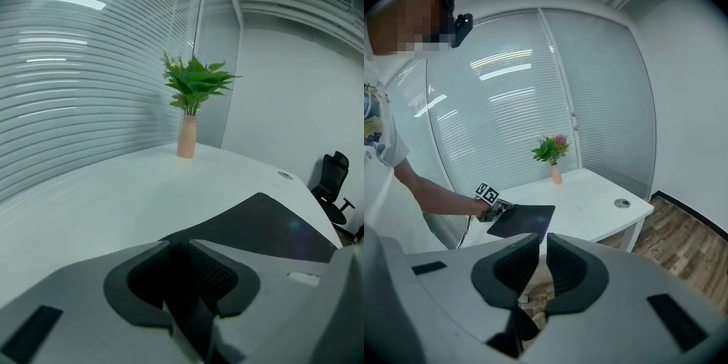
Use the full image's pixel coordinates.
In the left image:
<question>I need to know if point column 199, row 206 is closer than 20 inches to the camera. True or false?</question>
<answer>true</answer>
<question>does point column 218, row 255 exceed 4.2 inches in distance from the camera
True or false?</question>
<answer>false</answer>
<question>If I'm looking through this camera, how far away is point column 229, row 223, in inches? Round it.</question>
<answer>~6 inches</answer>
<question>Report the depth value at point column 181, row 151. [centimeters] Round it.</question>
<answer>~36 centimeters</answer>
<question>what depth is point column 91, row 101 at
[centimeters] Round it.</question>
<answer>~21 centimeters</answer>
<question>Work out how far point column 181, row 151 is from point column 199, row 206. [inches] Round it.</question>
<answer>~9 inches</answer>
